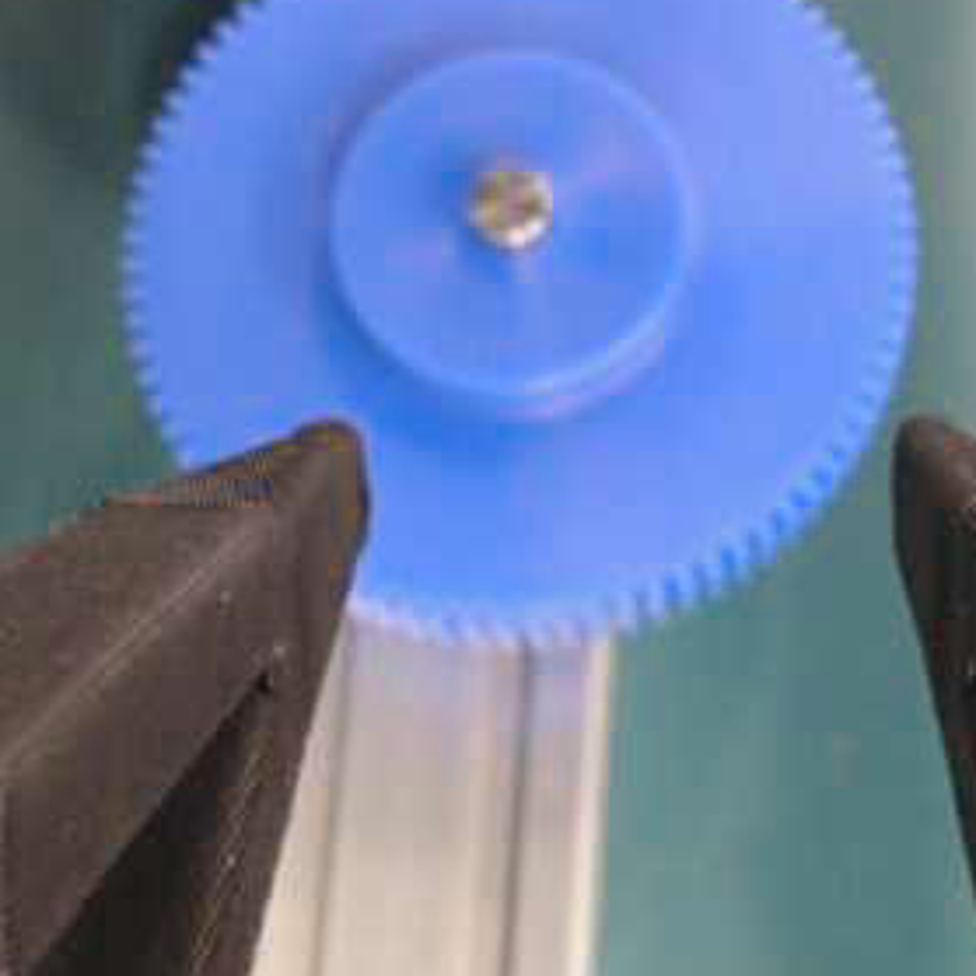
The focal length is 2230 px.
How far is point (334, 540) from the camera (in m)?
0.161
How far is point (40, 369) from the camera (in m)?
0.398
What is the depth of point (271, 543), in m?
0.140
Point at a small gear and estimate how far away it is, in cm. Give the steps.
Location: (529, 194)
Opposite edges: (240, 14), (819, 505)
Span in pixels = √((819 - 240)² + (505 - 14)²) = 759 px
Actual span ≈ 12.0 cm
Distance = focal length × actual span / span in pixels = 2230 × 12.0 / 759 = 35.3 cm
